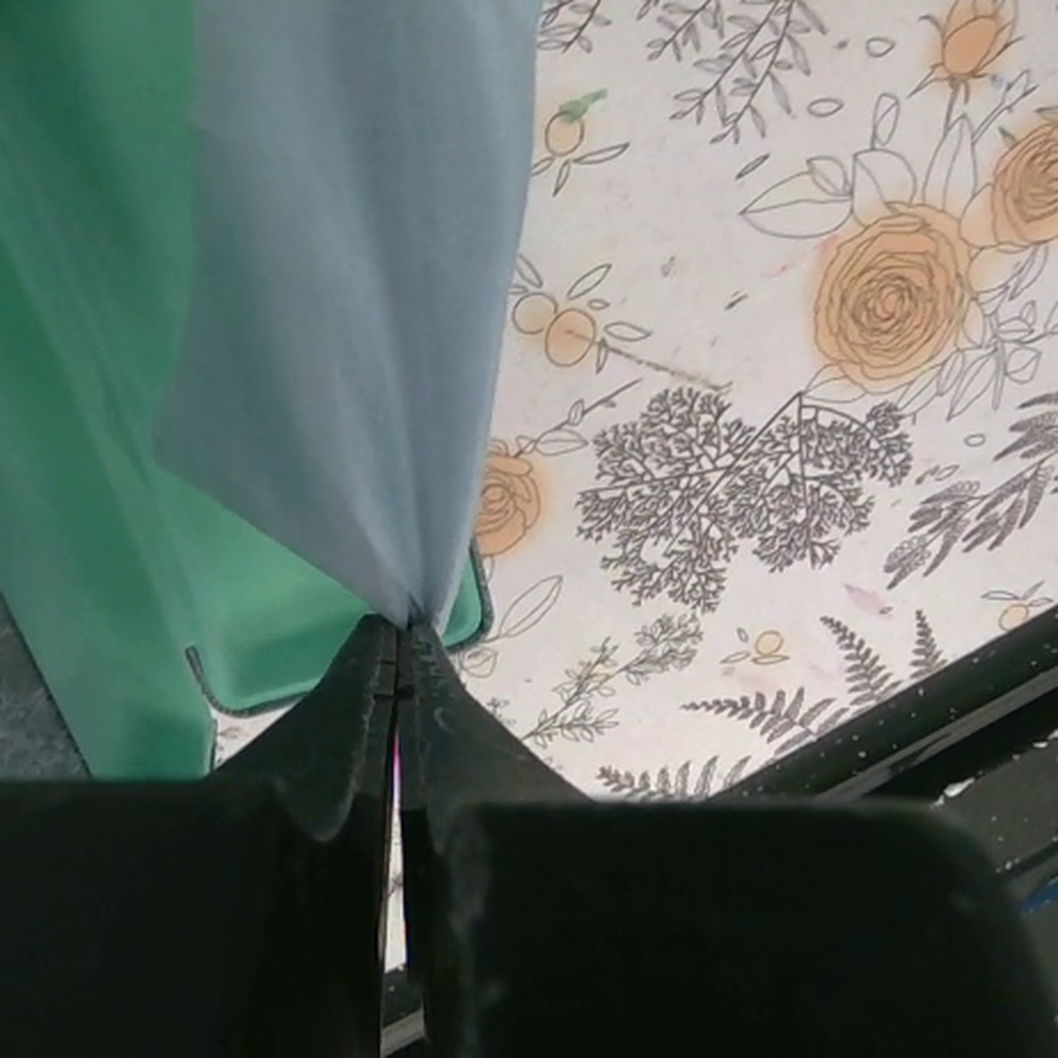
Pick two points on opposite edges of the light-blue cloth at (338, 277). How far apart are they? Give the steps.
Physical size ≈ 4.6 cm
Edge pixels: (194, 263), (506, 295)
Size in pixels = √((506 - 194)² + (295 - 263)²) = 314 px
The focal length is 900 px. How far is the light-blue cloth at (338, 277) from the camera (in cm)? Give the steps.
Distance = focal length · physical size / size in pixels = 900 · 4.6 / 314 = 13.2 cm
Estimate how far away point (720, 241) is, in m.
0.195
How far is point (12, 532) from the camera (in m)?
0.124
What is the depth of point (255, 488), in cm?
14.2
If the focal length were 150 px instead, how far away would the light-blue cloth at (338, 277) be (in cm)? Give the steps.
Distance = focal length · physical size / size in pixels = 150 · 4.6 / 314 = 2.2 cm
